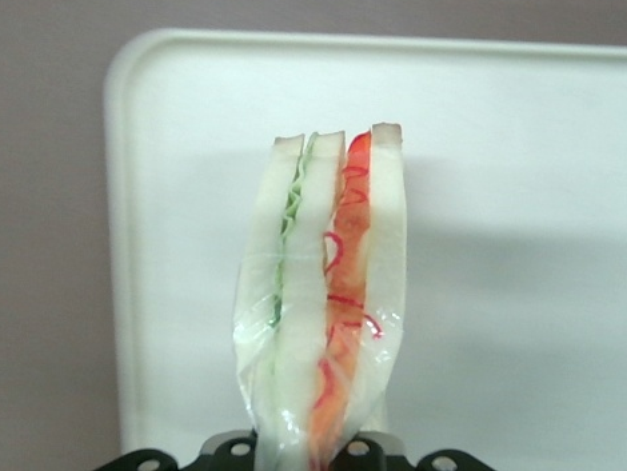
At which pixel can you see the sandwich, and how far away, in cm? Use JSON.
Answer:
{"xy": [319, 330], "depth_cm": 12.5}

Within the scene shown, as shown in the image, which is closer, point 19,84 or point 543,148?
point 543,148

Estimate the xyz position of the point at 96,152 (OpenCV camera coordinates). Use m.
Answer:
(-0.111, -0.042, 0.275)

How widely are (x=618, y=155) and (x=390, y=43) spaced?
0.124 meters

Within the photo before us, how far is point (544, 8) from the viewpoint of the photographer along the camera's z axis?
0.772 ft

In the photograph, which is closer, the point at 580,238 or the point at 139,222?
the point at 580,238

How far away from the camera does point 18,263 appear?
0.292 meters

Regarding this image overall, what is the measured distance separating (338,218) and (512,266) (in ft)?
0.497

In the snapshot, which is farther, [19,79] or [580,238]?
[19,79]

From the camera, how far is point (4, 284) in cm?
29.5

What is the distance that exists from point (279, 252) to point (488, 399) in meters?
0.190

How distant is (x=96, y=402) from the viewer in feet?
0.993

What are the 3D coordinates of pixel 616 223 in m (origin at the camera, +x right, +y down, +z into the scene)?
(0.152, -0.006, 0.248)

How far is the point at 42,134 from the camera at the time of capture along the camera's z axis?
0.909ft

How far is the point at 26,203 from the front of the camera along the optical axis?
0.935 feet

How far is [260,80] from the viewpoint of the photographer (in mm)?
256

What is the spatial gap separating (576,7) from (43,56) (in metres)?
0.261

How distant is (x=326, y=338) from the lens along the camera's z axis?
0.124m
